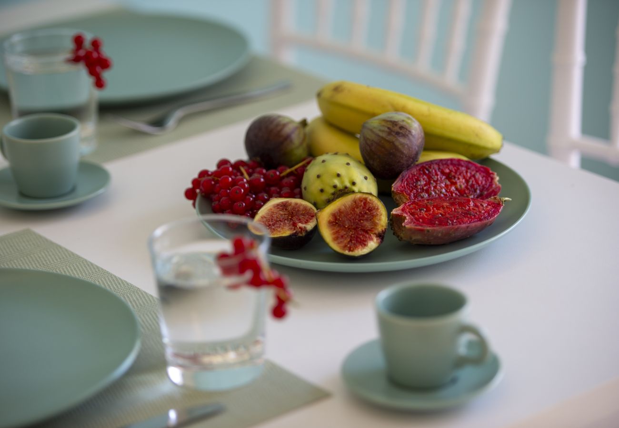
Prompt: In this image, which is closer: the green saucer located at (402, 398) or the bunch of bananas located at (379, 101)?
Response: Closer: the green saucer

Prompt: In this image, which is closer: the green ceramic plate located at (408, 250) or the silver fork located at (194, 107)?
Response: Closer: the green ceramic plate

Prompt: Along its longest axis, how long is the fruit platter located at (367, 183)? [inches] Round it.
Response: It measures roughly 11 inches.

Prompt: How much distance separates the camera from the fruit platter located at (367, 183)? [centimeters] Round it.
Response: 93 centimeters from the camera.

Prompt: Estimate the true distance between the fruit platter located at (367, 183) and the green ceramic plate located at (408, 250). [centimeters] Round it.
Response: roughly 8 centimeters

